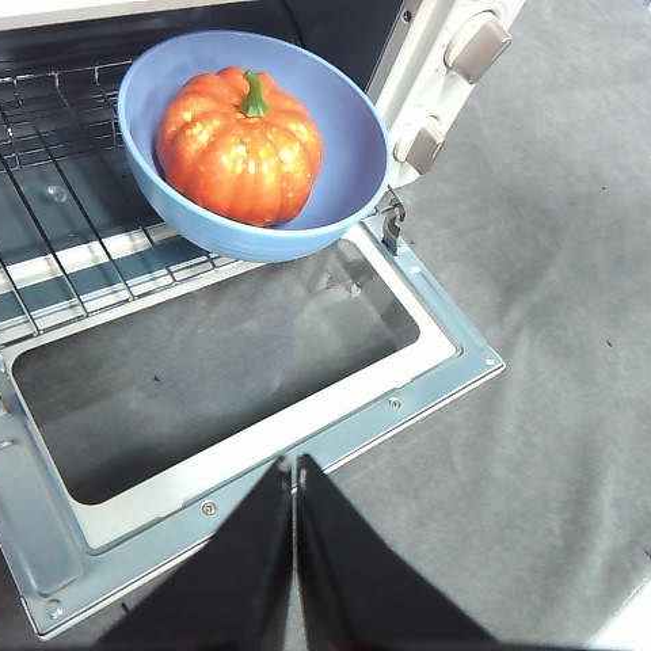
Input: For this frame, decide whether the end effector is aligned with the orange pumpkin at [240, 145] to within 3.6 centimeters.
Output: No.
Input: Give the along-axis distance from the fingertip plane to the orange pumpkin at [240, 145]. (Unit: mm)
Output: About 196 millimeters.
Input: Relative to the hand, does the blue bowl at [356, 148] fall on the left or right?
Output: Right.
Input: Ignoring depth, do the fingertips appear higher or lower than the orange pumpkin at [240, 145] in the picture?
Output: Lower.
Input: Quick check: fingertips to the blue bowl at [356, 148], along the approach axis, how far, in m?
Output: About 0.247 meters.
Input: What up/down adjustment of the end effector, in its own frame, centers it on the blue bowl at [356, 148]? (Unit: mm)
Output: Up by 44 millimeters.
